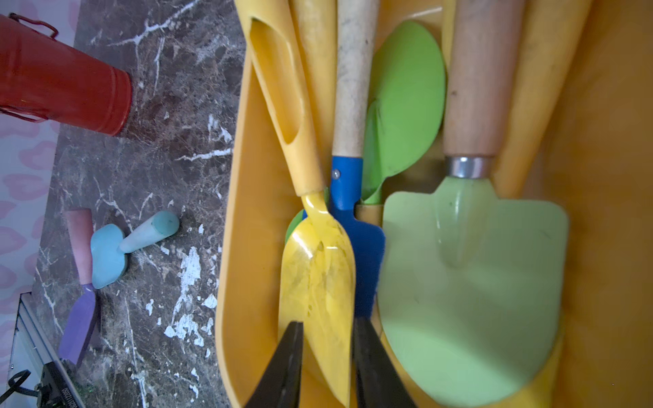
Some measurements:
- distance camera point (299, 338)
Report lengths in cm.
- 9.0 centimetres.
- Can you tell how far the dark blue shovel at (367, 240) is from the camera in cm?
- 11.5 centimetres.
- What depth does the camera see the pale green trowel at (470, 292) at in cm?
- 10.5 centimetres.
